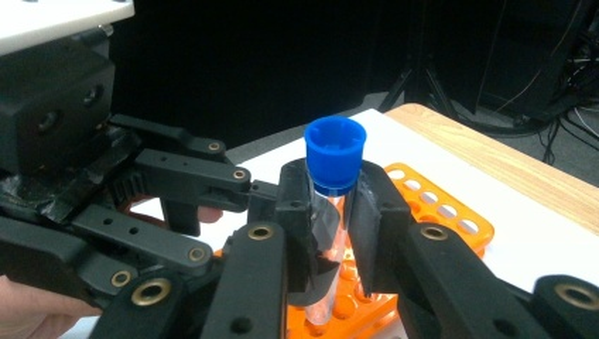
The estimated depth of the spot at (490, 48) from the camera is 118.9 cm.
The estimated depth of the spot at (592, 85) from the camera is 146.3 cm.
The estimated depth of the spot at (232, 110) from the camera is 106.4 cm.
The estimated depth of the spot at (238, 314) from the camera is 4.7 cm.
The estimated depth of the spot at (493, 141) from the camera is 45.8 cm.
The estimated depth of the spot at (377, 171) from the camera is 9.2 cm.
